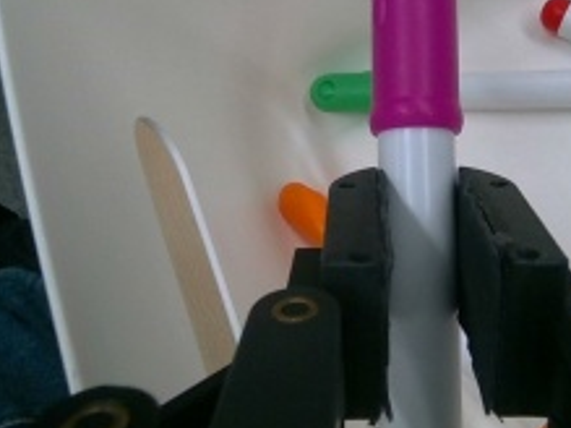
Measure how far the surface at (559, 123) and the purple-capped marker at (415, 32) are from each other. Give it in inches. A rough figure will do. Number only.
6

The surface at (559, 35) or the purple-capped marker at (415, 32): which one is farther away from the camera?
surface at (559, 35)

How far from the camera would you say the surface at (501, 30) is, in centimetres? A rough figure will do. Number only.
22

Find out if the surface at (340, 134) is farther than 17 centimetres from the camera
yes

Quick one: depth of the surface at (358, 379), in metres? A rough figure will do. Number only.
0.08

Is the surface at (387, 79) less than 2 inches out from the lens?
no

